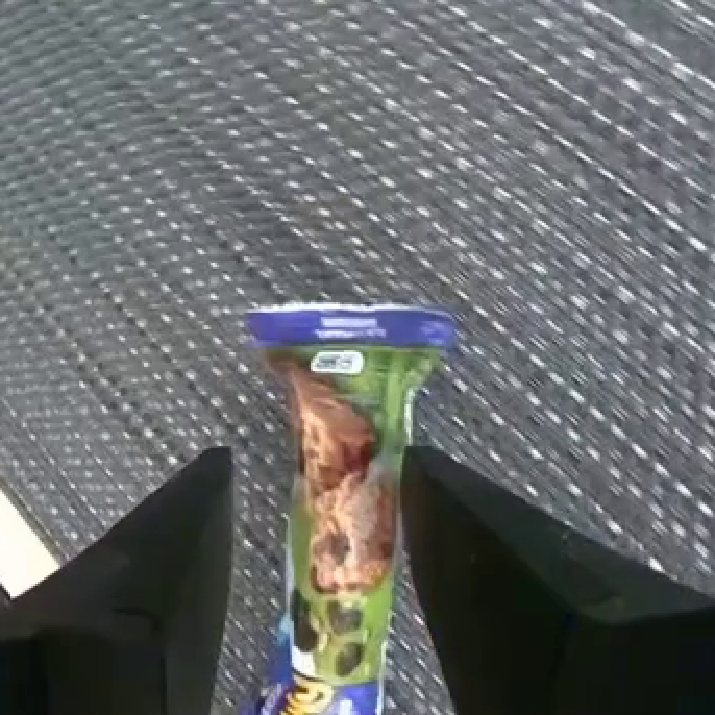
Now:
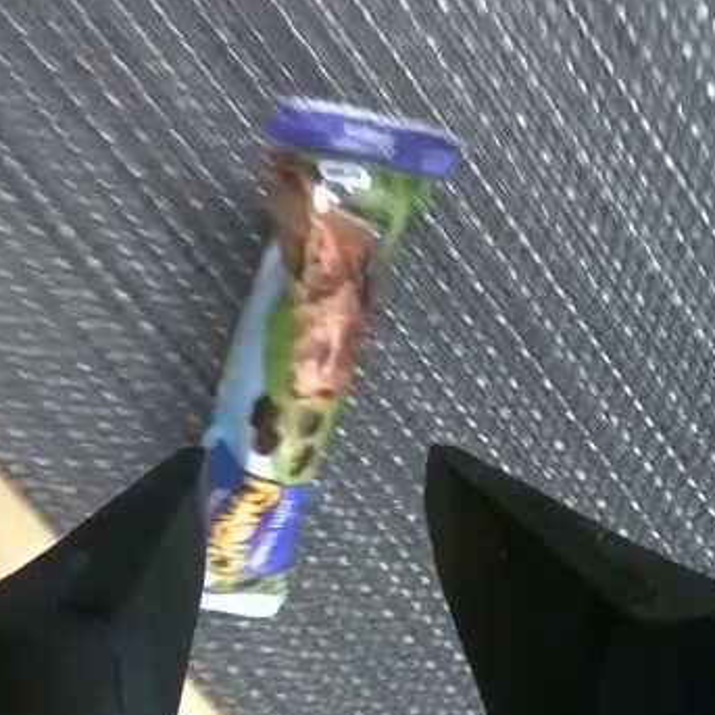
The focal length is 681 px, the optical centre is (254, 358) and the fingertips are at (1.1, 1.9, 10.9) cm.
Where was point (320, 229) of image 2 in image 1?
[312, 422]
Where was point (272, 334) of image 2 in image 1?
[294, 533]
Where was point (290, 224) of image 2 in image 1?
[293, 423]
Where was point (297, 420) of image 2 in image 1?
[327, 615]
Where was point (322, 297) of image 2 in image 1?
[326, 490]
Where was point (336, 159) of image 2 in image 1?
[326, 351]
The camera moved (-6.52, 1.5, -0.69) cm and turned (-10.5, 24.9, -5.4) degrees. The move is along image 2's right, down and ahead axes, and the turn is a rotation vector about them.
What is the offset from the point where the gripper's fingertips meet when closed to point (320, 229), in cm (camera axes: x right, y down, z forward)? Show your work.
Match in image 1: (312, 422)
Lens distortion: small
With the camera's turn undone = (312, 422) rotated by (10.5, -24.9, 5.4) degrees = (5, 286)
Disparity in x = 5 − 320 = -315 px
Pixels from centre = 5 − 254 = -249 px
Depth = (focal length × move right − pixels from centre × move ahead) ÷ disparity = (681 × (-6.52) − (-249) × (-0.69)) ÷ (-315) = (-4440.12 − 171.81) ÷ (-315) = -4611.93 ÷ (-315) = 14.6 cm
Right of the camera = (x − centre x) × depth ÷ focal length = (320 − 254) × 14.6 ÷ 681 = 1.4 cm
Down from the camera = (y − centre y) × depth ÷ focal length = (229 − 358) × 14.6 ÷ 681 = -2.8 cm
Offset = (right, down, depth) − fingertips = (1.4, -2.8, 14.6) − (1.1, 1.9, 10.9) = (0.3, -4.7, 3.7) cm
Would the fingertips close on that exact spot? no
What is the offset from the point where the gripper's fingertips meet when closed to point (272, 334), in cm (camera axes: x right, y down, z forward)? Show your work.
Match in image 1: (294, 533)
Lens distortion: small
With the camera's turn undone = (294, 533) rotated by (10.5, -24.9, 5.4) degrees = (-24, 400)
Disparity in x = -24 − 272 = -296 px
Pixels from centre = -24 − 254 = -278 px
Depth = (focal length × move right − pixels from centre × move ahead) ÷ disparity = (681 × (-6.52) − (-278) × (-0.69)) ÷ (-296) = (-4440.12 − 191.82) ÷ (-296) = -4631.94 ÷ (-296) = 15.6 cm
Right of the camera = (x − centre x) × depth ÷ focal length = (272 − 254) × 15.6 ÷ 681 = 0.4 cm
Down from the camera = (y − centre y) × depth ÷ focal length = (334 − 358) × 15.6 ÷ 681 = -0.5 cm
Offset = (right, down, depth) − fingertips = (0.4, -0.5, 15.6) − (1.1, 1.9, 10.9) = (-0.7, -2.4, 4.7) cm
Would the fingertips close on that exact spot? no
